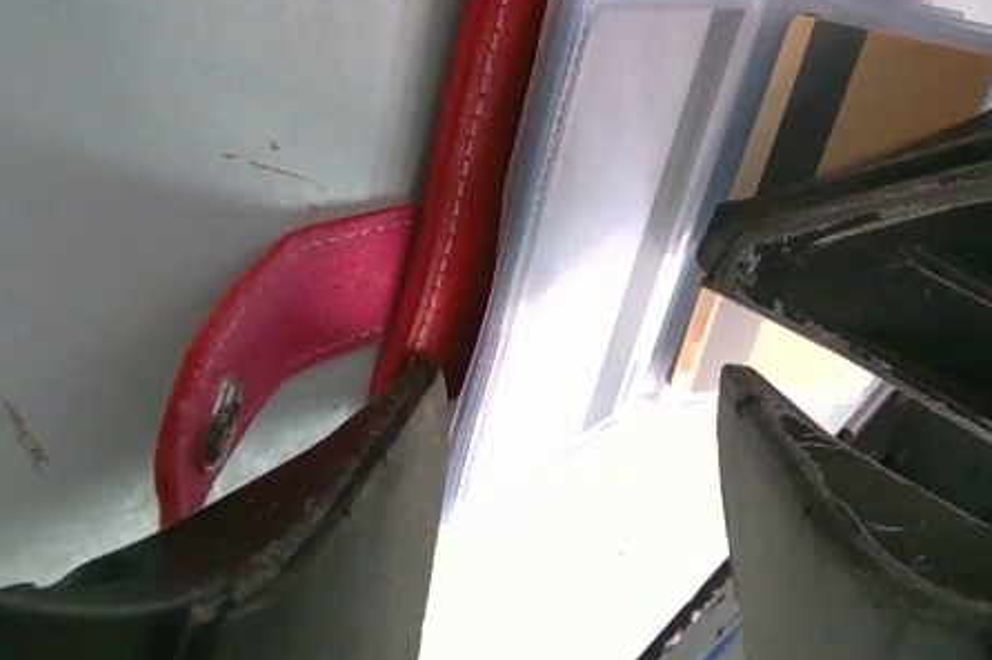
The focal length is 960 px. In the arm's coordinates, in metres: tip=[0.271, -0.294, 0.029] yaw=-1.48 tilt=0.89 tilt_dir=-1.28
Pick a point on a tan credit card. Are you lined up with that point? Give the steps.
Tan credit card: pixel (868, 87)
Going straight down, the gripper lands at: (518, 352)
Offset right in the picture ≈ 0.098 m
Offset up in the picture ≈ 0.008 m
Picture right, in the arm's axes = (cos(yaw), sin(yaw)) = (cos(-1.48), sin(-1.48)) = (0.091, -0.996)
Picture up, in the arm's axes = (-sin(yaw), cos(yaw)) = (0.996, 0.091)
Move = offset right · picture right + offset up · picture up = 0.098 · (0.091, -0.996) + 0.008 · (0.996, 0.091) = (0.017, -0.097) m
Target = tip + move = (0.271, -0.294) + (0.017, -0.097) = (0.288, -0.391) m
Length of the move = √(0.017² + (-0.097)²) = 0.098 m
Lined up (within 0.02 m)? 0.098 ≥ 0.02, so no
